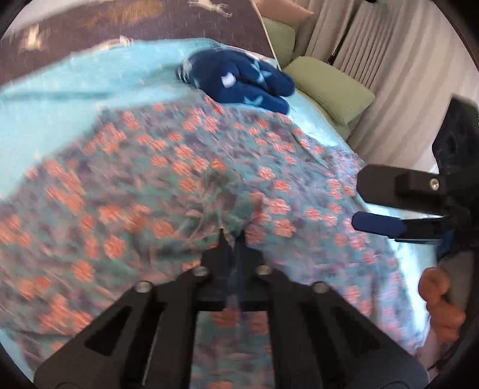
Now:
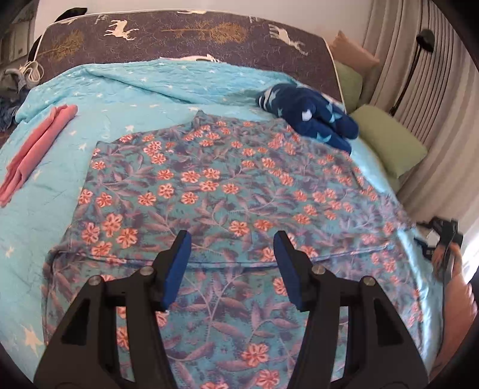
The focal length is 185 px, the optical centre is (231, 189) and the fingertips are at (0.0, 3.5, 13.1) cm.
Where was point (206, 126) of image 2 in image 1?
[109, 126]
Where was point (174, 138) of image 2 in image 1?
[76, 153]
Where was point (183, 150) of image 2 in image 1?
[85, 166]
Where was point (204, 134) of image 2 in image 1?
[108, 137]
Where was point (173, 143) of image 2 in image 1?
[74, 159]
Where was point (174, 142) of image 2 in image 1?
[75, 158]
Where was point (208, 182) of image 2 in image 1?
[111, 204]
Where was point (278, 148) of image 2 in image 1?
[196, 129]
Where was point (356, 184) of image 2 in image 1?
[300, 148]
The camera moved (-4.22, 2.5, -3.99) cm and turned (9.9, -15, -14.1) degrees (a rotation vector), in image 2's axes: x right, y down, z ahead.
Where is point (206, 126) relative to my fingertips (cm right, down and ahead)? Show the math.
In image 1: (109, 126)
Lens distortion: too large to triangulate
Depth ~ 28.4 cm
Right of the camera ~ -4.1 cm
Down from the camera ~ -10.2 cm
From the fingertips = (right, down, depth) - fingertips = (-4.1, -10.2, 28.4) - (0.0, 3.5, 13.1) = (-4.1, -13.7, 15.3) cm
Between the fingers? no
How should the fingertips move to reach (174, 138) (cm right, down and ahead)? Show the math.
In image 1: (76, 153)
Lens distortion: too large to triangulate
Depth ~ 24.5 cm
Right of the camera ~ -8.0 cm
Down from the camera ~ -7.1 cm
From the fingertips = (right, down, depth) - fingertips = (-8.0, -7.1, 24.5) - (0.0, 3.5, 13.1) = (-8.0, -10.6, 11.4) cm
Between the fingers? no
